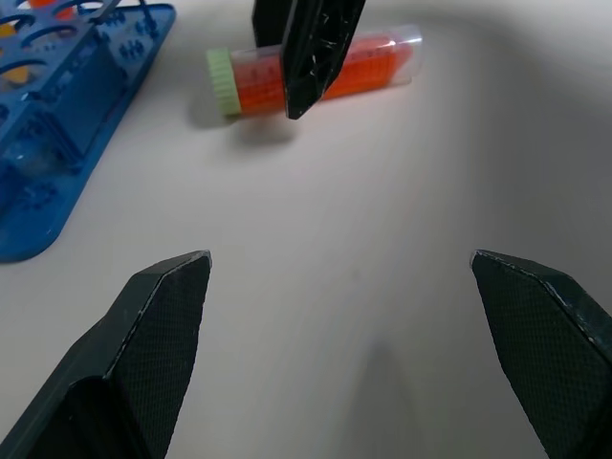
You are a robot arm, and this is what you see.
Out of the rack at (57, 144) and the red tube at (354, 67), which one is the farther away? the red tube
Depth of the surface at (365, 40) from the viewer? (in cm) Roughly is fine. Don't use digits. twenty-one centimetres
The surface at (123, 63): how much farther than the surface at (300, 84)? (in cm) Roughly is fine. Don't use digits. seven centimetres
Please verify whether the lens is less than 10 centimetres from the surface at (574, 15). nope
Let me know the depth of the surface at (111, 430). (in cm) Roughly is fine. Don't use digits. six centimetres
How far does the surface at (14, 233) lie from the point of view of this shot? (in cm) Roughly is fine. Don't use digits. seventeen centimetres
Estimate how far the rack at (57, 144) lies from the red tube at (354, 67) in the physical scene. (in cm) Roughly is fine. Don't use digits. sixteen centimetres
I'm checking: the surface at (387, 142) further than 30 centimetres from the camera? nope
